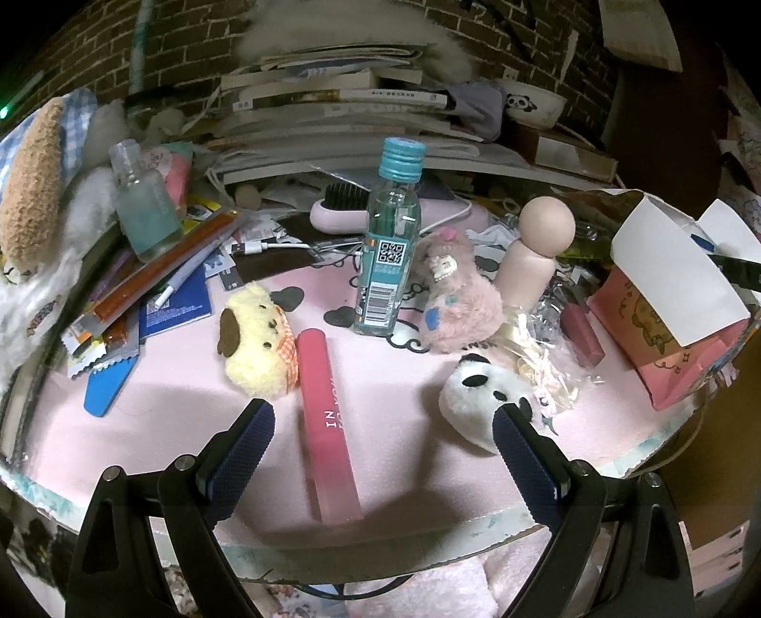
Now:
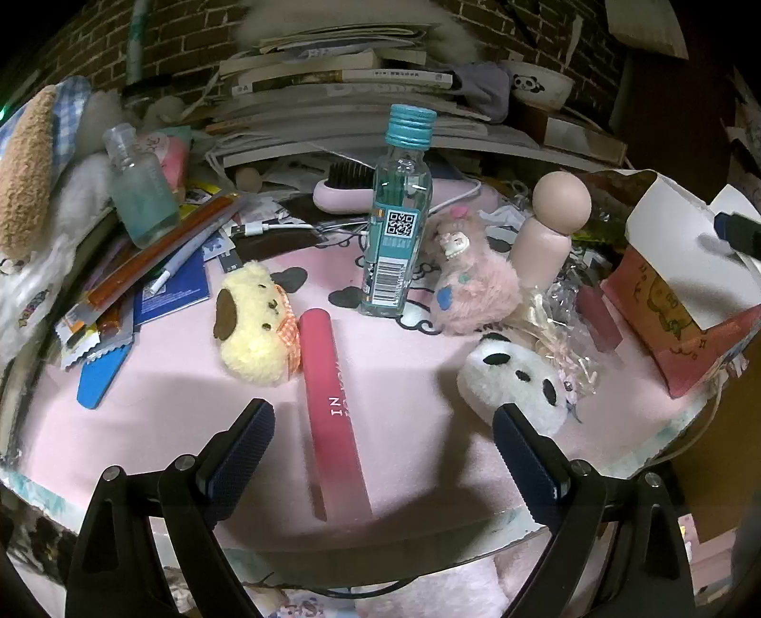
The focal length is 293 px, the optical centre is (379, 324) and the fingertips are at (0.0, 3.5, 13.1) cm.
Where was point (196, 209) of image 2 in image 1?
[197, 225]
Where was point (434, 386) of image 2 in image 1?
[420, 401]
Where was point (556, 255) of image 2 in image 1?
[540, 277]
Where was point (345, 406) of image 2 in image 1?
[339, 418]
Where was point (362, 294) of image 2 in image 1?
[355, 314]
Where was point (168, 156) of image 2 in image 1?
[171, 173]
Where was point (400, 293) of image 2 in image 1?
[391, 314]
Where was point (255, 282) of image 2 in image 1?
[256, 302]
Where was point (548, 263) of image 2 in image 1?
[532, 284]
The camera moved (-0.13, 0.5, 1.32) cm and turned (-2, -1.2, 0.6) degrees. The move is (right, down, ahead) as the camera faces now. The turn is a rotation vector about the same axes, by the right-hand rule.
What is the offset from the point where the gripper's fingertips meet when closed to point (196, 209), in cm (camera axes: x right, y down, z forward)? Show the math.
Match in image 1: (197, 225)
Lens distortion: too large to triangulate
Depth: about 20.9 cm
Right of the camera: about -16.4 cm
Down from the camera: about -10.2 cm
From the fingertips = (right, down, depth) - fingertips = (-16.4, -10.2, 20.9) - (0.0, 3.5, 13.1) = (-16.4, -13.7, 7.8) cm
Would the fingertips close on that exact spot? no
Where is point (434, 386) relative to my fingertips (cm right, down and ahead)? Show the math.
Match in image 1: (420, 401)
Lens distortion: small
Without the rotation = (420, 401) rotated by (2, 1.2, -0.6) degrees = (427, 390)
Parallax in x = 427 - 434 = -7 px, too small to triangulate
Depth: about 14.5 cm
Right of the camera: about 2.8 cm
Down from the camera: about 3.2 cm
From the fingertips = (right, down, depth) - fingertips = (2.8, 3.2, 14.5) - (0.0, 3.5, 13.1) = (2.8, -0.3, 1.4) cm
Would the fingertips close on that exact spot? maybe
